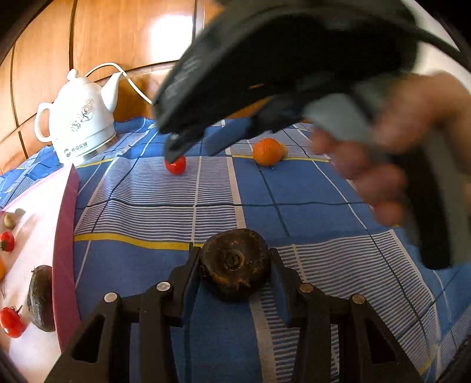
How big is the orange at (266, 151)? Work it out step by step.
Real size ~ 3.6 cm
Endpoints: (260, 140), (274, 164)
Size in the image = sqrt((274 - 260)**2 + (164 - 140)**2) = 28 px
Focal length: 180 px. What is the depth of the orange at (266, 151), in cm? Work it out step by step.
Distance from the camera = focal length * real size / size in the image = 180 * 3.6 / 28 = 23.1 cm
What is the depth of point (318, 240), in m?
0.142
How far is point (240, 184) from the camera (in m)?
0.201
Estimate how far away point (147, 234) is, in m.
0.133
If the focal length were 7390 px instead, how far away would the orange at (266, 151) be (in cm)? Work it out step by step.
Distance from the camera = focal length * real size / size in the image = 7390 * 3.6 / 28 = 950.1 cm
